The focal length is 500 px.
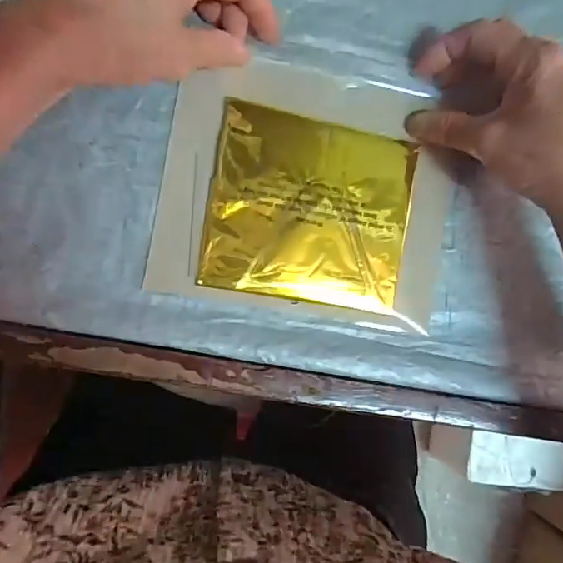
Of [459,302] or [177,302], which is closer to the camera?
[177,302]

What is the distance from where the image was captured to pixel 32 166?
30.9 cm

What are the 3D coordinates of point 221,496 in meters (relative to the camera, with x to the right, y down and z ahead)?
(-0.038, 0.136, 0.318)

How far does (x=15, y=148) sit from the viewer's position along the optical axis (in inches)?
12.09

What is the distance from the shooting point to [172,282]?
322 mm

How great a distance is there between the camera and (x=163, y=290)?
1.051 feet

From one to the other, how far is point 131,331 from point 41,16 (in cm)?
17.3

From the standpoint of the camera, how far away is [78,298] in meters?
0.307

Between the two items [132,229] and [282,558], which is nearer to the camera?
[282,558]

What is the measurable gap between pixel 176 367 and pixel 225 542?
102mm

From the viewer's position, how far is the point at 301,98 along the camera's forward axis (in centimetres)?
34.9

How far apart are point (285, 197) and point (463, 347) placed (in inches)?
6.36

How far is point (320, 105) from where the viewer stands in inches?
13.85

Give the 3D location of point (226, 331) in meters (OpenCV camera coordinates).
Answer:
(-0.035, 0.032, 0.321)

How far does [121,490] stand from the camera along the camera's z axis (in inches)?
11.70

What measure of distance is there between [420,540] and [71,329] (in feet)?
1.386

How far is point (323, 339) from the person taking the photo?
33.2cm

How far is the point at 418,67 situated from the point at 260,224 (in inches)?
6.21

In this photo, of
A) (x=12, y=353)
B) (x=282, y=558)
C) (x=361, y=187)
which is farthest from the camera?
(x=361, y=187)

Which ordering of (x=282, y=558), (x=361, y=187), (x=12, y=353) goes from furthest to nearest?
(x=361, y=187) > (x=12, y=353) > (x=282, y=558)

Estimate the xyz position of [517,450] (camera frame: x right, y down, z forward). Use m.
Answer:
(0.454, 0.326, 0.958)

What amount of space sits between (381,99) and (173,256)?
0.183 m

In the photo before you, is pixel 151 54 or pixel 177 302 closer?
pixel 151 54
